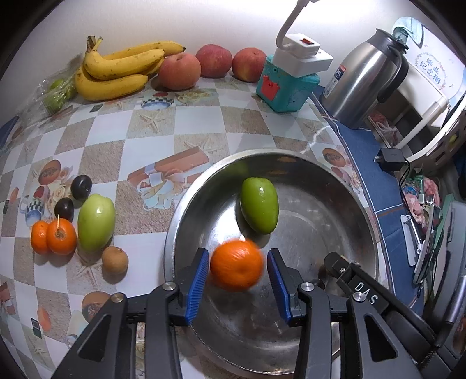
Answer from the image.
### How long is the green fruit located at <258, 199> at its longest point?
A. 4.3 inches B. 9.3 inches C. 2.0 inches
C

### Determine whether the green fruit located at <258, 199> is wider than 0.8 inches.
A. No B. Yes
B

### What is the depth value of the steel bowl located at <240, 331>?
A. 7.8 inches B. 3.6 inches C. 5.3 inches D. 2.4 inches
C

